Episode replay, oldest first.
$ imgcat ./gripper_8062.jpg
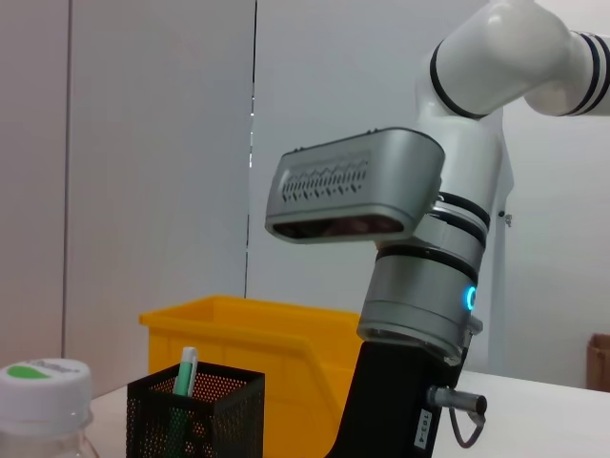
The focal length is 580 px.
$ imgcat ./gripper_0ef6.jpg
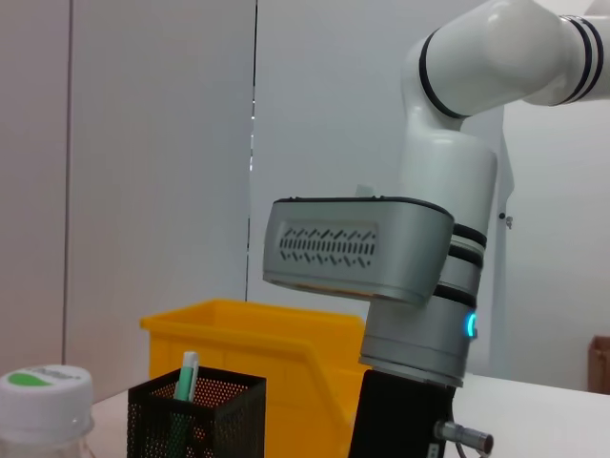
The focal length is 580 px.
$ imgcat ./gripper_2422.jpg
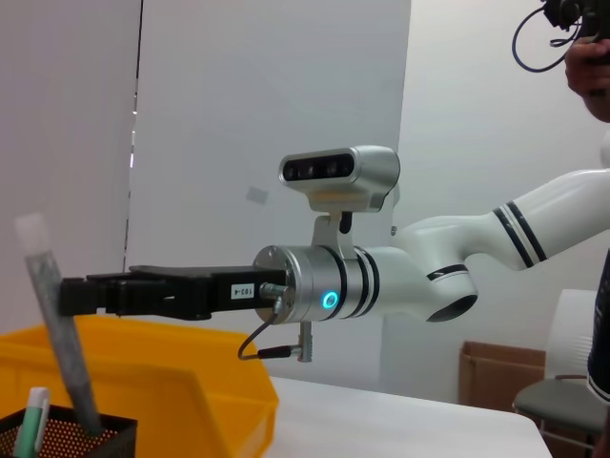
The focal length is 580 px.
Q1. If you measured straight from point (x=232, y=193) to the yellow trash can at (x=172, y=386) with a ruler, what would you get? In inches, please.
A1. 18 inches.

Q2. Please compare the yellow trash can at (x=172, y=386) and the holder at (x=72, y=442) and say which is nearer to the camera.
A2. The holder.

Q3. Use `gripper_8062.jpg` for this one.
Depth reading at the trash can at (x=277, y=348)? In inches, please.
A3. 20 inches.

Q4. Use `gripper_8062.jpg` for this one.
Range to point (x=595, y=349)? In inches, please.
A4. 90 inches.

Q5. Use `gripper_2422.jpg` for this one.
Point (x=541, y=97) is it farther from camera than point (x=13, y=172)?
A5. Yes.

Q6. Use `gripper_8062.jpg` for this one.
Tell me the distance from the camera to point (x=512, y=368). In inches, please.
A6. 104 inches.

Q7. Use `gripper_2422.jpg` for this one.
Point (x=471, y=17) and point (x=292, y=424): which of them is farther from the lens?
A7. Point (x=471, y=17).

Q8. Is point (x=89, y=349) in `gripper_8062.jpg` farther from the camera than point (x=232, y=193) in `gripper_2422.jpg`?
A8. No.

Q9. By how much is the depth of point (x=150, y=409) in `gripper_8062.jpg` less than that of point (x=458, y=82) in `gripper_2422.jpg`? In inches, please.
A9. 87 inches.

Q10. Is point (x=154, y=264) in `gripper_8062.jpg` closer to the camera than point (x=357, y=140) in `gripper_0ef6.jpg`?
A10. Yes.

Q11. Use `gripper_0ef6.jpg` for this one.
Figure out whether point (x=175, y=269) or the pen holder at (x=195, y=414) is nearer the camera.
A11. The pen holder at (x=195, y=414).

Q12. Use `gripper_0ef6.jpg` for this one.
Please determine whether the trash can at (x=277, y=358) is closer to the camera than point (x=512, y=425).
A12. Yes.

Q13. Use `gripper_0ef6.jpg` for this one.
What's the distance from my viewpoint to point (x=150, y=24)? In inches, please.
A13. 29 inches.

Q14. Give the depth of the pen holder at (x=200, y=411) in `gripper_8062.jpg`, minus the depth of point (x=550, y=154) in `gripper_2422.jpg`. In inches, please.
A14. -86 inches.

